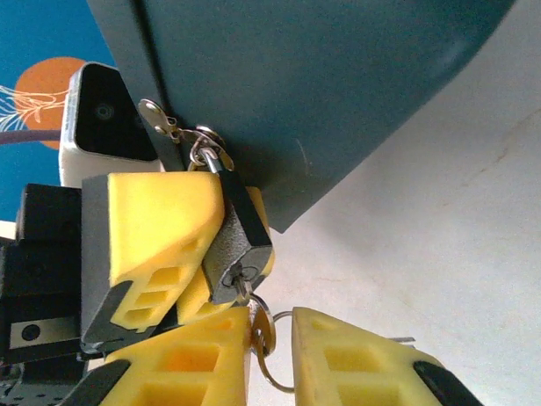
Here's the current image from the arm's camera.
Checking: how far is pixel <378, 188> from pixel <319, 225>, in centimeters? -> 6.0
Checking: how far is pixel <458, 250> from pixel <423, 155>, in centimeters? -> 5.2
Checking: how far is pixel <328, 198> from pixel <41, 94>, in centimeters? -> 56.6
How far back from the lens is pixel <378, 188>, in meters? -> 0.200
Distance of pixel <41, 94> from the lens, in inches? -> 22.4
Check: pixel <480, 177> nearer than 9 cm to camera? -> no
